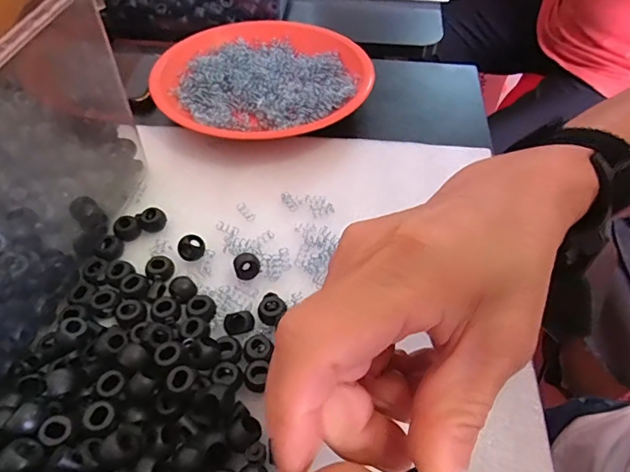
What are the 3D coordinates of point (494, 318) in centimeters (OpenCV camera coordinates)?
(5.5, 2.5, 13.8)

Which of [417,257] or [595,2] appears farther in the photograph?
[595,2]

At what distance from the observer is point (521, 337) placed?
0.139 metres

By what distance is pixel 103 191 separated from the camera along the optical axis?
312 millimetres

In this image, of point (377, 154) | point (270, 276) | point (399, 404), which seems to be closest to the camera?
point (399, 404)

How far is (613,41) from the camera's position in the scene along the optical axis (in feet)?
2.417

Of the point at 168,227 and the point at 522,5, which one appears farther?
the point at 522,5

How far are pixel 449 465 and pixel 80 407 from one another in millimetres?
195

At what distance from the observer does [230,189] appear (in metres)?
0.349

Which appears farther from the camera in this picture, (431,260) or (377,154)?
(377,154)

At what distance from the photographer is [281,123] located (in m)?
0.389

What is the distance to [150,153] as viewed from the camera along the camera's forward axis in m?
0.374

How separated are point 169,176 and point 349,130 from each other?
6.11 inches

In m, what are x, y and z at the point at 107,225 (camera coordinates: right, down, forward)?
(-0.145, -0.008, 0.324)

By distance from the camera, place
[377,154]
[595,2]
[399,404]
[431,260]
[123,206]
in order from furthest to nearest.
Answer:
[595,2], [377,154], [123,206], [399,404], [431,260]

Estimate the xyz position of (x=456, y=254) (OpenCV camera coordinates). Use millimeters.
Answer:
(39, 5, 126)

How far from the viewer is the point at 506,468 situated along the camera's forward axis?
0.775 ft

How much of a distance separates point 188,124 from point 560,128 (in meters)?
0.267

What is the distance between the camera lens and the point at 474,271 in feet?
0.425

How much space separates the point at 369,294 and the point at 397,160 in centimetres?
27.1

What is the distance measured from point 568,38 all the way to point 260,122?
0.703m

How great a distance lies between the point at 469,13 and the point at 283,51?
2.390 feet

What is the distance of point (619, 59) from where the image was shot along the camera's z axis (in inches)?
29.16
